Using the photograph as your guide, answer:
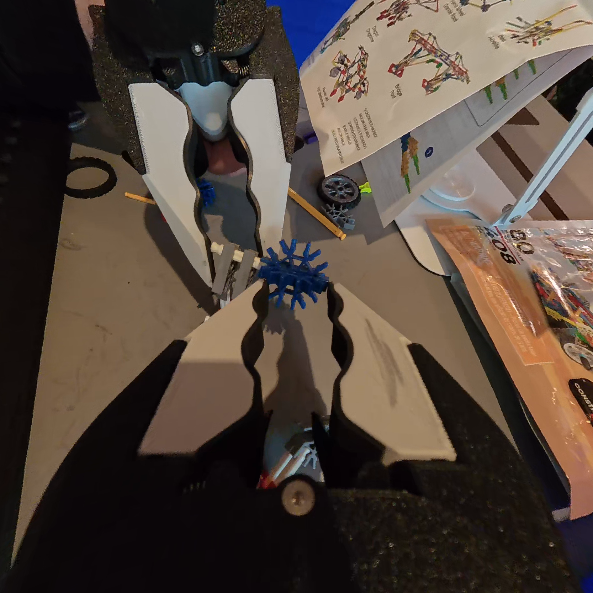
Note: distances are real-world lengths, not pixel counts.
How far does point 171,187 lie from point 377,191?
0.568 feet

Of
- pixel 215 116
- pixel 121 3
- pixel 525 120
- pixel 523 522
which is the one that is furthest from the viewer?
pixel 525 120

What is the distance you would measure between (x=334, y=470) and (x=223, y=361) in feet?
0.424

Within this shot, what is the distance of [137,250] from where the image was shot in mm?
233

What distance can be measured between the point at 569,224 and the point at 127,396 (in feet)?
1.473

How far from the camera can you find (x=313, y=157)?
0.329 meters

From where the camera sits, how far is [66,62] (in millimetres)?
223

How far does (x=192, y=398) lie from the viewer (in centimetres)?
7.3

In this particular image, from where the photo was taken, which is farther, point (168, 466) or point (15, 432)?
point (15, 432)

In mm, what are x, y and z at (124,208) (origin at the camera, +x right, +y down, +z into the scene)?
(-147, -73, 252)

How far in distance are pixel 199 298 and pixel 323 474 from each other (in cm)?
14.9

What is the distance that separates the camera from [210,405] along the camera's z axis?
0.071 meters

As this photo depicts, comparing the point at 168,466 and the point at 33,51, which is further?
the point at 33,51

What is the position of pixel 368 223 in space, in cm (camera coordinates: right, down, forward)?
(7.1, -7.1, 28.9)

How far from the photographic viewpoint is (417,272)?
0.874 feet

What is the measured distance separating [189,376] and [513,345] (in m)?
0.236

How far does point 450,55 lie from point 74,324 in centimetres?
28.0

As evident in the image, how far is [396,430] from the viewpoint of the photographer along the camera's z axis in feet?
0.214

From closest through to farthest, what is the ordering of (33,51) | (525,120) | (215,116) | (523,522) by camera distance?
(523,522), (215,116), (33,51), (525,120)

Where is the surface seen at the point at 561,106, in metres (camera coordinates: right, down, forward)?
(1.397, -0.990, 1.564)

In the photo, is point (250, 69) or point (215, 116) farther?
point (215, 116)

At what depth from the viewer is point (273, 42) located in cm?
15.5

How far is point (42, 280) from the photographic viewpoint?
20.0 centimetres
